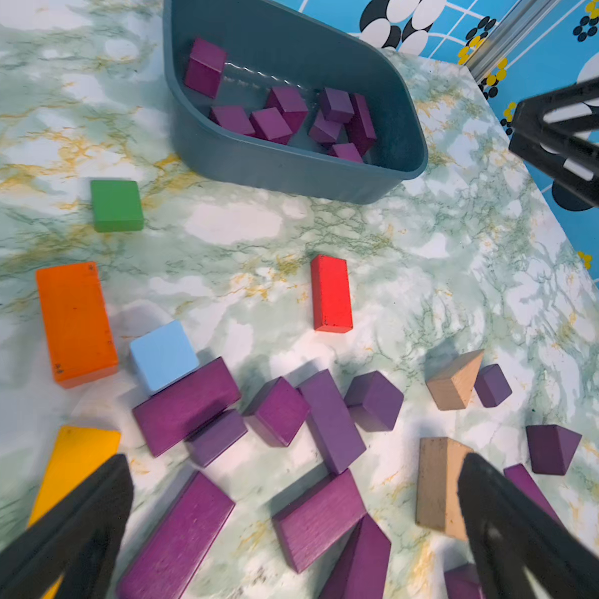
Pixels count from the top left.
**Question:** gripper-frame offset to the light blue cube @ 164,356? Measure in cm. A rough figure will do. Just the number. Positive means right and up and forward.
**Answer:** -7, -4, 9

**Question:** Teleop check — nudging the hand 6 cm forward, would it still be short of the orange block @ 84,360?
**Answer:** yes

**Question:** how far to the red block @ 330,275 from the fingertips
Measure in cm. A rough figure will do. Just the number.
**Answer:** 20

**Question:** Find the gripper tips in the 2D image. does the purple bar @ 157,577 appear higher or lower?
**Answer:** lower

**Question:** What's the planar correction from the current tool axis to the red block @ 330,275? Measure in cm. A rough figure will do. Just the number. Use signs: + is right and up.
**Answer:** 4, -4

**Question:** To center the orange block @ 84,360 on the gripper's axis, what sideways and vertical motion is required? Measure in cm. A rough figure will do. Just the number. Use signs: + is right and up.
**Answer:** -11, -3

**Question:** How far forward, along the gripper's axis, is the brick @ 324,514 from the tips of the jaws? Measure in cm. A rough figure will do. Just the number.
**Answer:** 7

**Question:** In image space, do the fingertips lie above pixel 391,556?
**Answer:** yes

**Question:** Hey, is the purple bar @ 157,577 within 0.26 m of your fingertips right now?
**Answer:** yes

